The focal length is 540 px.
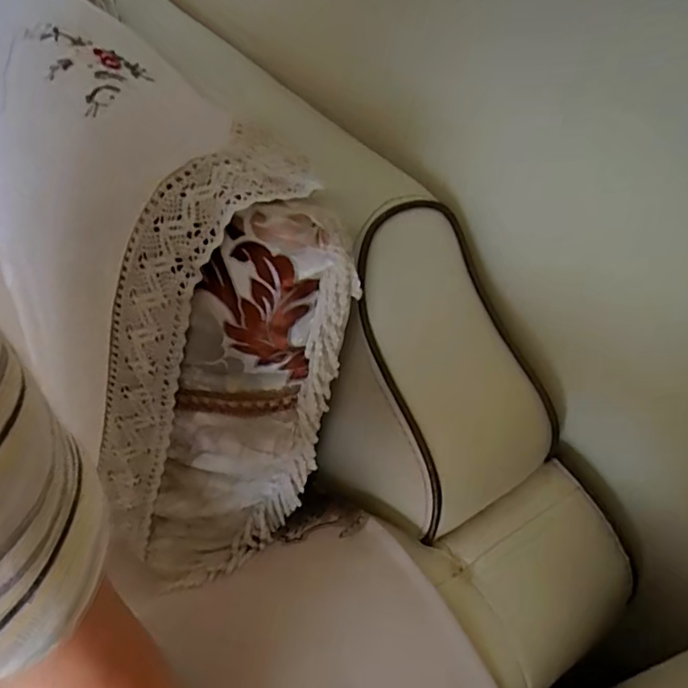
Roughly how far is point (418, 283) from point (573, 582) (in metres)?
0.38

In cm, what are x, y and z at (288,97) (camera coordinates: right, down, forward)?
(-8.3, -37.0, 81.8)

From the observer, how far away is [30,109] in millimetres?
687

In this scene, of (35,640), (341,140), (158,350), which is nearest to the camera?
(35,640)

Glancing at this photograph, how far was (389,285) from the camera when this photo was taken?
67.9cm

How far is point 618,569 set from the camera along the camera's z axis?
0.62 metres

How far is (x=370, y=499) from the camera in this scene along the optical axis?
0.63 meters

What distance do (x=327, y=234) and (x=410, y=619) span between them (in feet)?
1.19

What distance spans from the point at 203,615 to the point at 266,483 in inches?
5.72

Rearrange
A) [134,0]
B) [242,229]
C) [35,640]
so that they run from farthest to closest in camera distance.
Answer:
[134,0] → [242,229] → [35,640]

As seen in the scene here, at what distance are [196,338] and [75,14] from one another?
0.54 meters

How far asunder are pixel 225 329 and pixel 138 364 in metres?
0.12

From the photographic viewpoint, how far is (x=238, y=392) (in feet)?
1.65

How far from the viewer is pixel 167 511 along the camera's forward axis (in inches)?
22.66

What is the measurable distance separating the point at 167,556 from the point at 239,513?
110 millimetres

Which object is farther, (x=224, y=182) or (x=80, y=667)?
(x=224, y=182)

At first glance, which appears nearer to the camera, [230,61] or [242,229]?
[242,229]

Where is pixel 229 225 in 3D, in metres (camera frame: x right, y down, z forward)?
(-0.085, -0.088, 0.402)

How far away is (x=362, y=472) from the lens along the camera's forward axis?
26.43 inches

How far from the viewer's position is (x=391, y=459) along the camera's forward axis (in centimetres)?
64.6

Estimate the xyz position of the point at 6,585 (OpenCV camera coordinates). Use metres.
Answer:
(-0.140, 0.100, 0.225)

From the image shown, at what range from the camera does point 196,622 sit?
1.825 feet

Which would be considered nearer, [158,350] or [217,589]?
[158,350]
